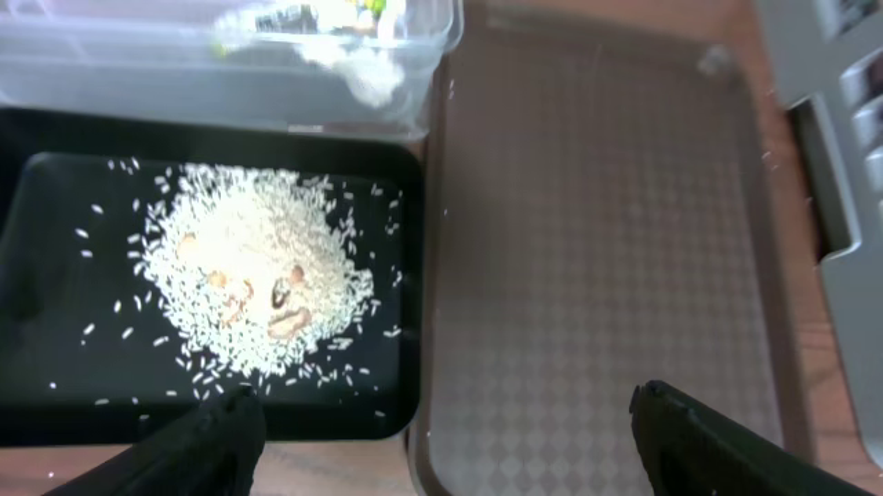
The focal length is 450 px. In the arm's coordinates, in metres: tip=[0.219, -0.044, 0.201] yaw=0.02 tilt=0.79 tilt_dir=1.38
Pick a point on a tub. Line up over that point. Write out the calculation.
Tub: pixel (167, 75)
Spot straight below the gripper: (375, 396)
Error right in the image ~ -0.137 m
Error up in the image ~ 0.183 m
Image right, in the arm's axes = (cos(yaw), sin(yaw)) = (cos(0.02), sin(0.02)) = (1.000, 0.020)
Image up, in the arm's axes = (-sin(yaw), cos(yaw)) = (-0.020, 1.000)
Move = error right * image right + error up * image up = -0.137 * (1.000, 0.020) + 0.183 * (-0.020, 1.000) = (-0.141, 0.180) m
Target = tip + move = (0.219, -0.044) + (-0.141, 0.180) = (0.078, 0.136) m
Length of the move = sqrt((-0.141)**2 + 0.180**2) = 0.229 m
Lined up to begin with (within 0.02 m)? 0.229 >= 0.02, so no
